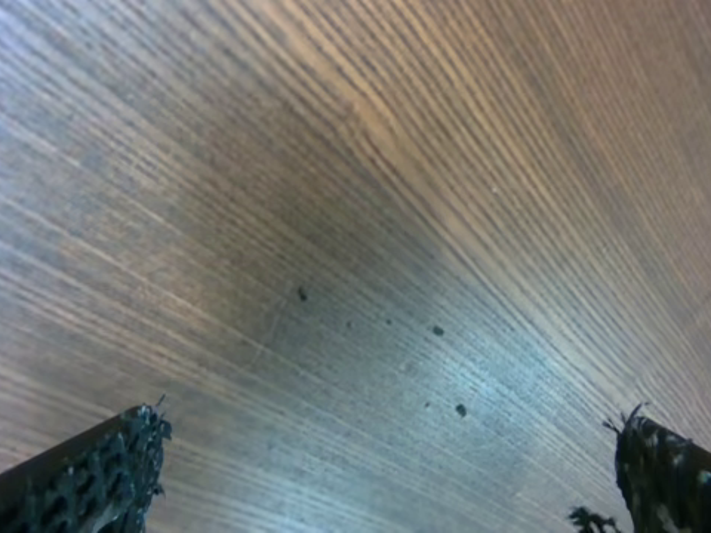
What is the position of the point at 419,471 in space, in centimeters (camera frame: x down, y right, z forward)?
(7.5, 2.4, 17.3)

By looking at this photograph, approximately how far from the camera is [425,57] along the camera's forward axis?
0.123 meters

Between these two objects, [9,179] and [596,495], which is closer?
[9,179]

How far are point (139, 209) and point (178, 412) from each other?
0.058 metres

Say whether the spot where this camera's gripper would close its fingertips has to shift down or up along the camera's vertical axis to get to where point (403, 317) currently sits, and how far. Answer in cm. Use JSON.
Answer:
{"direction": "up", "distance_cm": 1.8}

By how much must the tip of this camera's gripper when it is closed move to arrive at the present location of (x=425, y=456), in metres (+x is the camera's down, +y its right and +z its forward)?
(0.035, 0.018, 0.077)

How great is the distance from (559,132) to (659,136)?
0.042m

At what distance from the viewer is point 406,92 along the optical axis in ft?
0.409

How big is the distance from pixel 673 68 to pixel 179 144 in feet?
0.493

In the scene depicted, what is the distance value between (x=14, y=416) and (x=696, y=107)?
22.3 centimetres

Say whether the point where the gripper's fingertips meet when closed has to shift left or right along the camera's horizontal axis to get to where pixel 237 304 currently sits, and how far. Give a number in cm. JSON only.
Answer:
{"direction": "left", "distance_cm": 3.8}

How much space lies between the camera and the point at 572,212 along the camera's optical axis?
0.503 feet

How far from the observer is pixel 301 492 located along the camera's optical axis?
16.0cm

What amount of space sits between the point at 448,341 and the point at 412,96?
7.7 cm

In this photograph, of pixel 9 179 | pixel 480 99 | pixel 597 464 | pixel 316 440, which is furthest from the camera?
pixel 597 464

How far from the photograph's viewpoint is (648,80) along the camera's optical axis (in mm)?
144

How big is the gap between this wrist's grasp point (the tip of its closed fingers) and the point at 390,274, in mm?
57

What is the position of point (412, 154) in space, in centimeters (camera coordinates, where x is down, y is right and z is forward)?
(-3.1, 1.6, 13.1)

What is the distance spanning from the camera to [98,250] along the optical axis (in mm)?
117

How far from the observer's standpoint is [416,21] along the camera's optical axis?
11.9cm

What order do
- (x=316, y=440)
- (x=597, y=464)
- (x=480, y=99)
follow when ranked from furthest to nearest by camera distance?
(x=597, y=464) → (x=316, y=440) → (x=480, y=99)

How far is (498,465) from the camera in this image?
0.606ft

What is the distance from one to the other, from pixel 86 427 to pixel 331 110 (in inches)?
4.09

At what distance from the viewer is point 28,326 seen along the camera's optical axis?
0.119 metres

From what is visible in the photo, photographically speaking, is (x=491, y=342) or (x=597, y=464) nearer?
(x=491, y=342)

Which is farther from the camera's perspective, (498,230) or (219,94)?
(498,230)

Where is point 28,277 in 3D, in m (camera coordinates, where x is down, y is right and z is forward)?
(0.003, -0.074, 0.115)
